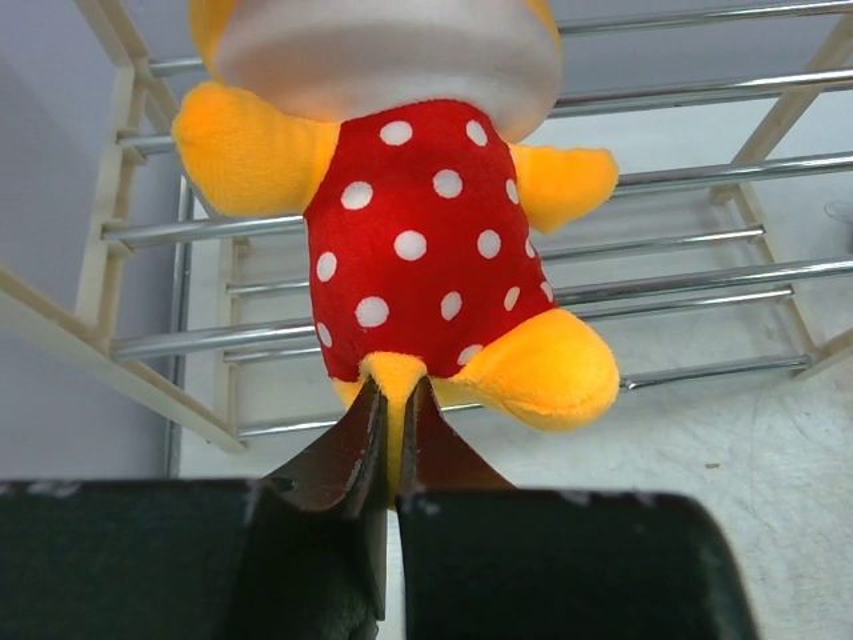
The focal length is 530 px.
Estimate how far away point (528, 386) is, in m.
0.14
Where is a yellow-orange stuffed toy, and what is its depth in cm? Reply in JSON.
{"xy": [371, 116], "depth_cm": 14.0}
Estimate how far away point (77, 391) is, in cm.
31.5
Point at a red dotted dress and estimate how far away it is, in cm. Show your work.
Position in the image: (428, 266)
Endpoints: (379, 114), (451, 375)
Apparent size = √((451 - 379)² + (375 - 114)²) = 271 px
Real size ≈ 7.2 cm
Distance = focal length · real size / apparent size = 530 · 7.2 / 271 = 14.1 cm
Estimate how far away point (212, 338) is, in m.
0.22
